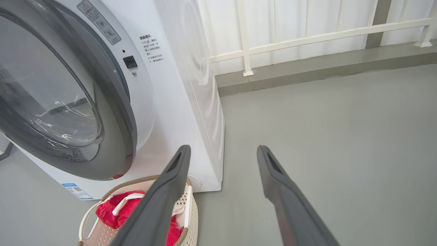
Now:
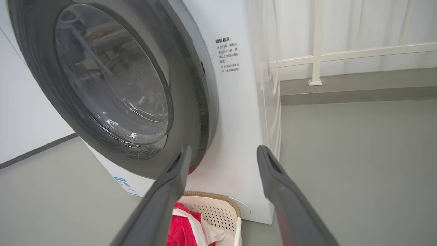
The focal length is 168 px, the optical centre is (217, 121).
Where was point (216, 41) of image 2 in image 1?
[140, 38]
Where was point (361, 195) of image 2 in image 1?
[284, 153]
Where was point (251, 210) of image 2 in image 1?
[201, 181]
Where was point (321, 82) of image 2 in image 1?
[252, 73]
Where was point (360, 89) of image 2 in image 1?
[282, 75]
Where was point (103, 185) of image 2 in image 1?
[51, 200]
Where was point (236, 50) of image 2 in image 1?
[157, 44]
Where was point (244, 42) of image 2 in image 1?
[162, 37]
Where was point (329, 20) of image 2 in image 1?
[252, 19]
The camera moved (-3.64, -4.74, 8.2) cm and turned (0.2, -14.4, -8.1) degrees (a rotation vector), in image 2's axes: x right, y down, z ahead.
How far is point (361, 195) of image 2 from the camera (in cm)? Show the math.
Match in image 1: (284, 153)
Lens distortion: too large to triangulate
Depth ≈ 47.5 cm
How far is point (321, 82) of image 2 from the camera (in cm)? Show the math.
Match in image 1: (252, 73)
Lens distortion: small
Without the rotation = (252, 73) rotated by (-0.2, 14.4, 8.1) degrees = (307, 78)
Shift in x = 307 - 321 = -14 px
Pixels from centre = 307 - 217 = 90 px
Depth = (focal length * move right - pixels from centre * move ahead) / shift = (168 * (-3.64) - 90 * 8.2) / (-14) = (-611.52 - 738) / (-14) = -1349.52 / (-14) = 96.4 cm
